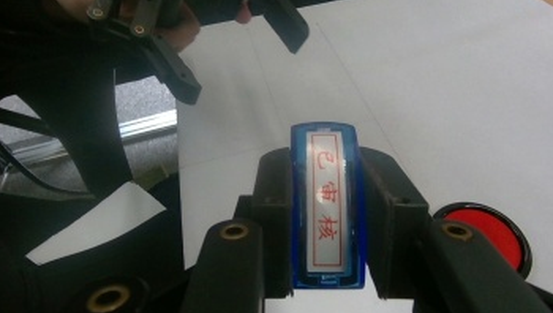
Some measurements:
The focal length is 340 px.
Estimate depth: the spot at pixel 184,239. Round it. Approx. 28 centimeters
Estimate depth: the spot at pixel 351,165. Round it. Approx. 9 centimeters
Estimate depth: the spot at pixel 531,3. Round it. Approx. 44 centimeters
